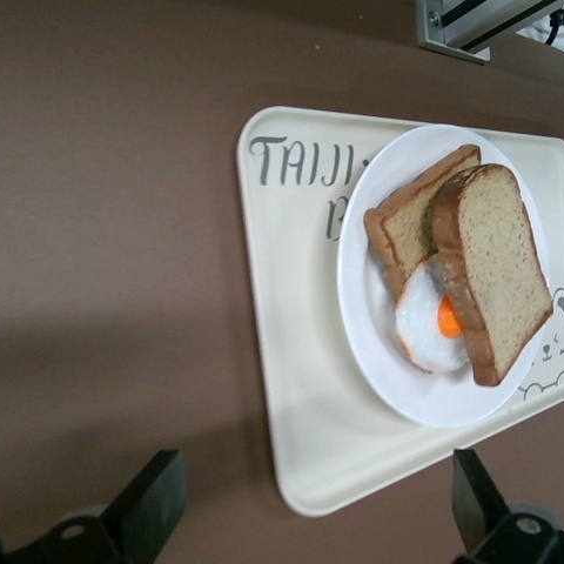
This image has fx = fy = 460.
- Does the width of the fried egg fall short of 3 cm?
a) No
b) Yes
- a
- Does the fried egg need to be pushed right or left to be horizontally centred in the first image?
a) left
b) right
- a
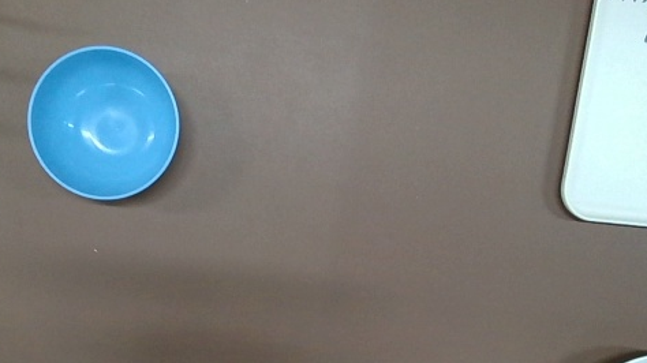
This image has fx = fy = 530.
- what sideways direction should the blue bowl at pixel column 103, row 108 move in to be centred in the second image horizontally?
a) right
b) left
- a
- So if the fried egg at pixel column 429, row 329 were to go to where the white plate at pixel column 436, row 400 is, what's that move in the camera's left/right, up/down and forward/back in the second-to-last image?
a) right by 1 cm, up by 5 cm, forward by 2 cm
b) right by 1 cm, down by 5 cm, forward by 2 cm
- b
